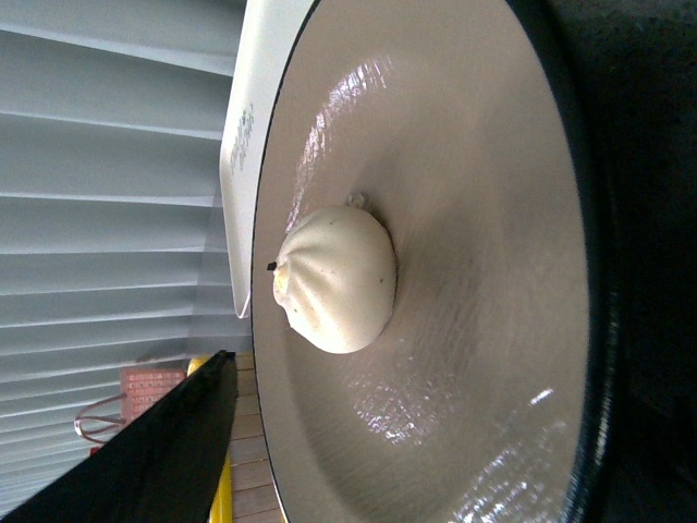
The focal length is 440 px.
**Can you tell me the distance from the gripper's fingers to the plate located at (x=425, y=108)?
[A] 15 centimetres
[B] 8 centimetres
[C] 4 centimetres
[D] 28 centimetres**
B

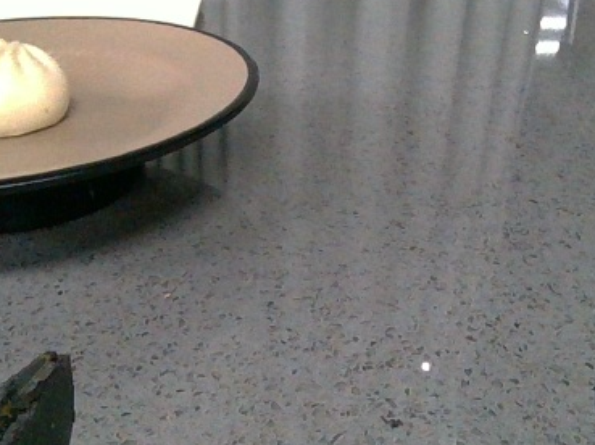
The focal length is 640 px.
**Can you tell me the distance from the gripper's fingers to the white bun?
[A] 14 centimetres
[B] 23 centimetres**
B

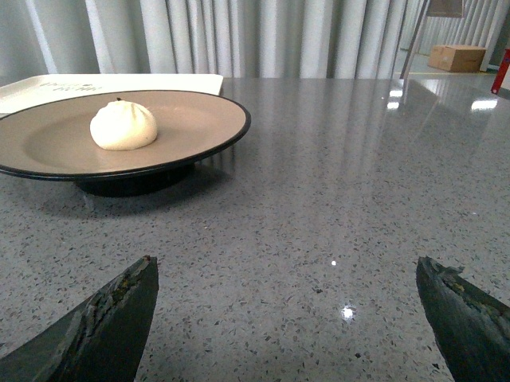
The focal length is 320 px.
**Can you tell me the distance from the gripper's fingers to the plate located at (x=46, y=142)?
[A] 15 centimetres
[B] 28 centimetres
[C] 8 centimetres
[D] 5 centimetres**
B

